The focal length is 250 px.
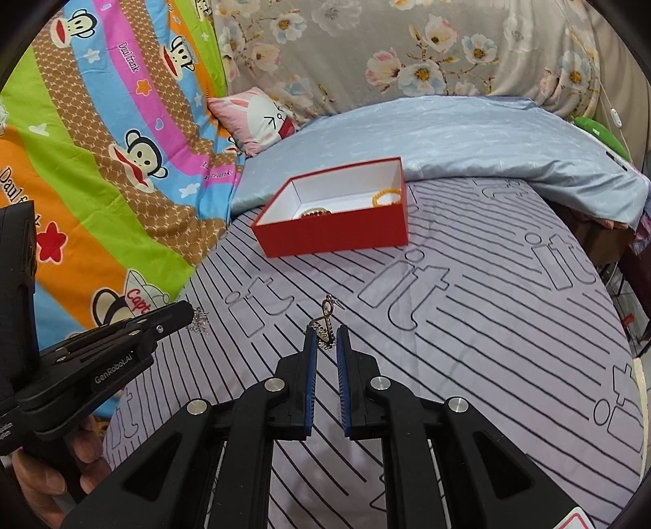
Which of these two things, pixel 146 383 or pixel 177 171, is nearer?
pixel 146 383

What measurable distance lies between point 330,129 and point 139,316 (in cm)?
100.2

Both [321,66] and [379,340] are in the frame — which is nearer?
[379,340]

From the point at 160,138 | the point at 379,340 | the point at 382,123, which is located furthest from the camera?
the point at 382,123

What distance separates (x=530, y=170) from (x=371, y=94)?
2.988ft

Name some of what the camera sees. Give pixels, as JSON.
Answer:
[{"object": "gold earring", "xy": [326, 315]}]

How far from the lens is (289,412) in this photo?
68 mm

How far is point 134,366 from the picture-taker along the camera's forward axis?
91 millimetres

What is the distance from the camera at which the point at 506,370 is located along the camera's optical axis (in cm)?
16.7

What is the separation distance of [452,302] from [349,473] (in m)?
0.192

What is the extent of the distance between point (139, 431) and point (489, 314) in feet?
1.468

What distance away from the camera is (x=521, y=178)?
37.0 cm

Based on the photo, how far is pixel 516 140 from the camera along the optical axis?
17.23 inches

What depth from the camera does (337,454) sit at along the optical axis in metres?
0.168

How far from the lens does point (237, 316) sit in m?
0.328

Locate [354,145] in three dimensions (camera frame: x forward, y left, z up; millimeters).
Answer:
(631, -75, 353)

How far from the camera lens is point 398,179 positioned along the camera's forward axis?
1.429 feet

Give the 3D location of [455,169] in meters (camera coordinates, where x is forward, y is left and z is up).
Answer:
(0.407, -0.246, 0.198)
